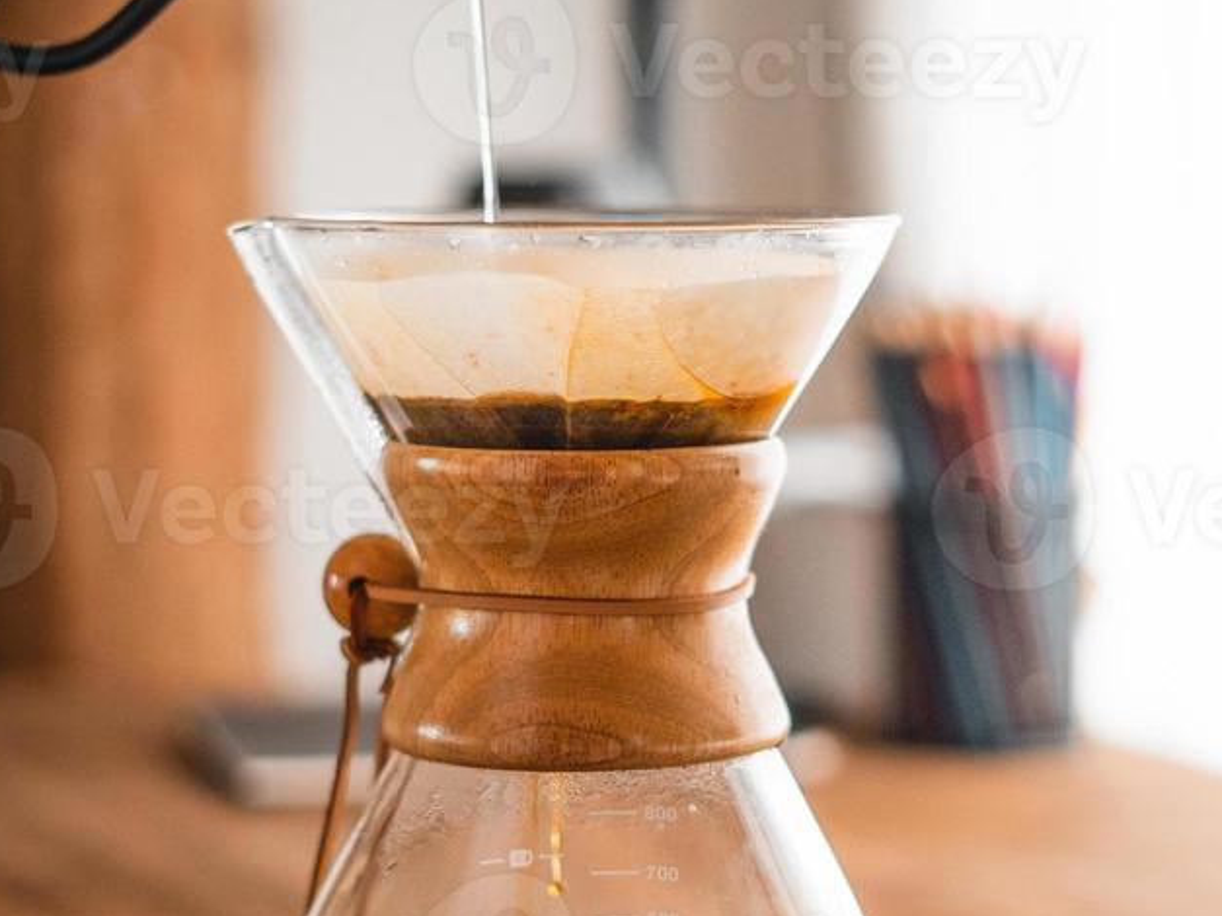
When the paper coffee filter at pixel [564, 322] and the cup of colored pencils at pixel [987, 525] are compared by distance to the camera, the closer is the paper coffee filter.
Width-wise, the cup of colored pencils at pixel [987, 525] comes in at 7.2 centimetres.
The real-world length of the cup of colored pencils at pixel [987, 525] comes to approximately 17.3 centimetres.
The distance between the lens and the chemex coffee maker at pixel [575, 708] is 101.8 centimetres.
